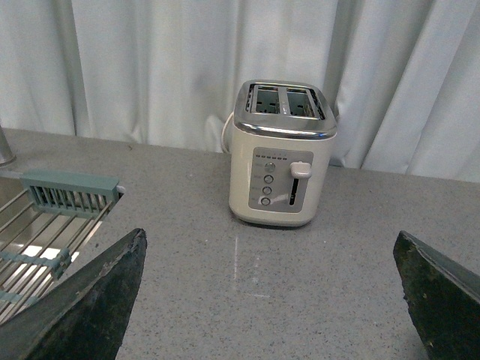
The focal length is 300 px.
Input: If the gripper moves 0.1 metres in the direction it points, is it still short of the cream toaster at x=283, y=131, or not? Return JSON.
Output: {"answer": true}
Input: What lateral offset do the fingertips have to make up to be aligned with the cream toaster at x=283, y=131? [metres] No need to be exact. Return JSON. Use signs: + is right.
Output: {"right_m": 0.05}
